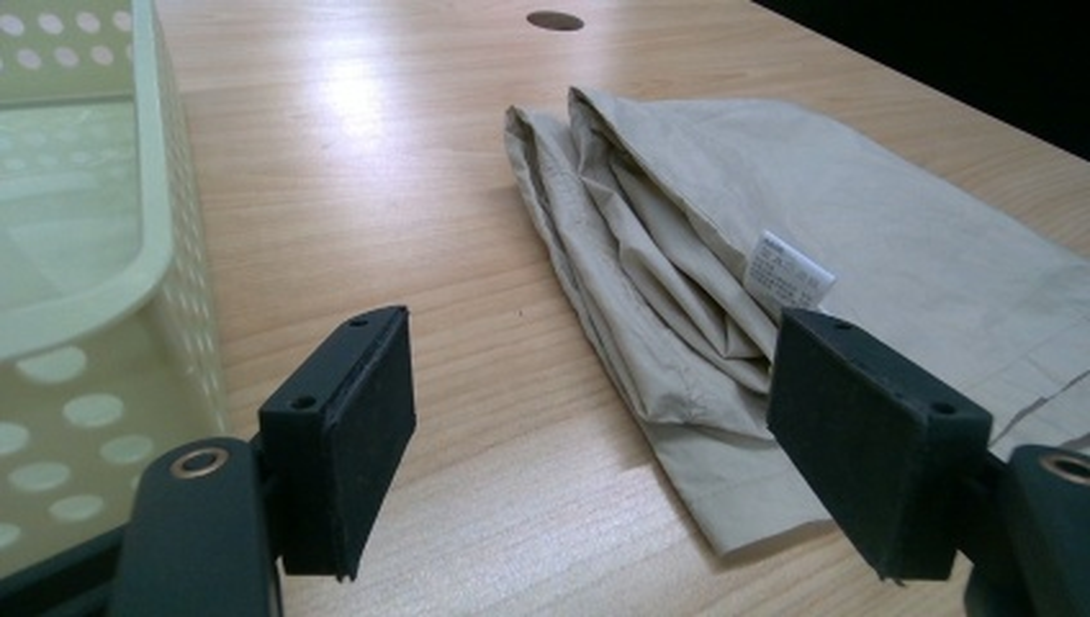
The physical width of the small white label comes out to 2 cm.
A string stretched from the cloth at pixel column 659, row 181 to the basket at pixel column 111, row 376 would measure 18 cm.
